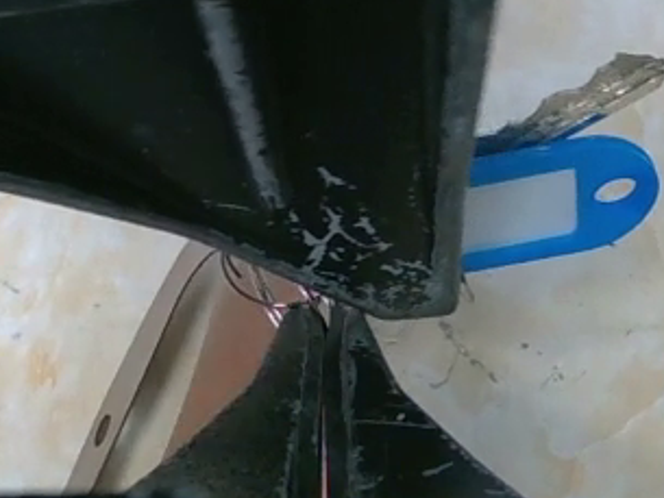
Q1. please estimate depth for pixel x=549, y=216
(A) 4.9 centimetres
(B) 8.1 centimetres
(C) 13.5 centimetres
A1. (C)

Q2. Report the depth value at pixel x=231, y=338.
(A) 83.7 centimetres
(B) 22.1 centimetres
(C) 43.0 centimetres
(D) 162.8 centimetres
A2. (B)

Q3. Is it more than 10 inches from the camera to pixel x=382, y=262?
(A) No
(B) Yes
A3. (A)

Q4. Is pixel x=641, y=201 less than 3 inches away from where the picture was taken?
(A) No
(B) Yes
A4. (A)

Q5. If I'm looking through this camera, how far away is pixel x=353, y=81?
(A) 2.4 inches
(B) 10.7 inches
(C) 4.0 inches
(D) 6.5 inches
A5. (C)

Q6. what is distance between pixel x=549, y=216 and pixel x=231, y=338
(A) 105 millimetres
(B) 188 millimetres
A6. (A)

